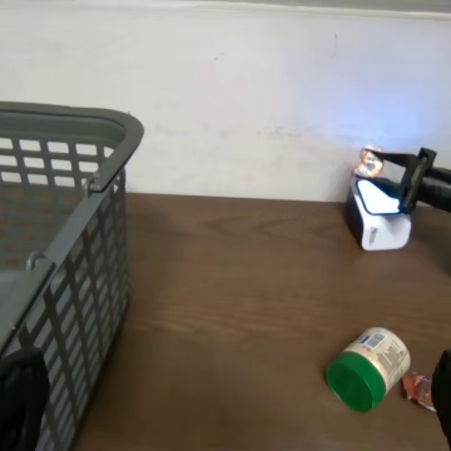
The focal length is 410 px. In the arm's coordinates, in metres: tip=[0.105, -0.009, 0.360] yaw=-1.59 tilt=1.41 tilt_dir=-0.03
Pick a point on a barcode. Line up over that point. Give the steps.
Barcode: at (377, 337)
Where the gripper would land: below the picture
Offset right in the picture ≈ 0.186 m
Offset up in the picture ≈ 0.263 m
Picture right, in the arm's axes = (cos(yaw), sin(yaw)) = (cos(-1.59), sin(-1.59)) = (-0.019, -1.000)
Picture up, in the arm's axes = (-sin(yaw), cos(yaw)) = (1.000, -0.019)
Move = offset right · picture right + offset up · picture up = 0.186 · (-0.019, -1.000) + 0.263 · (1.000, -0.019) = (0.259, -0.191) m
New position = tip + move = (0.105, -0.009) + (0.259, -0.191) = (0.364, -0.200) m
Distance to move = √(0.259² + (-0.191)²) = 0.322 m
Lined up before moving (within 0.02 m)? 0.322 ≥ 0.02, so no
